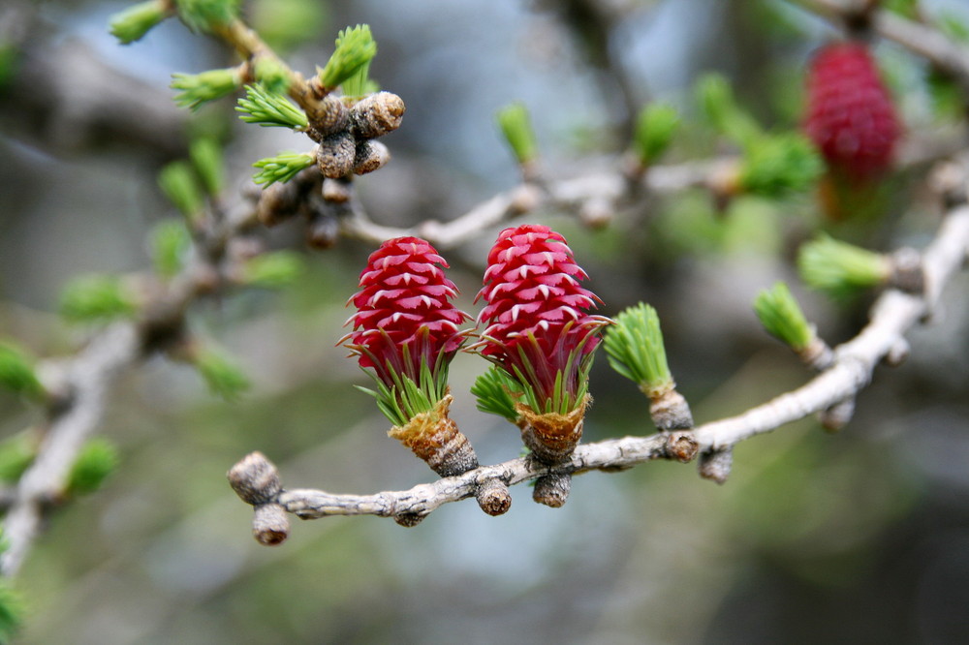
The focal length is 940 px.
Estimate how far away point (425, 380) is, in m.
0.078
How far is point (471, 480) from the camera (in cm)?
7.6
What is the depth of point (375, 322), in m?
0.076
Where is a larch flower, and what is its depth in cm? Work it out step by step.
Position in the image: (412, 348)
Opposite edges: (390, 239), (439, 474)
Size in pixels = sqrt((439 - 390)^2 + (474 - 239)^2) = 240 px
True size: about 1.9 cm
Distance = focal length * true size / size in pixels = 940 * 1.9 / 240 = 7.4 cm
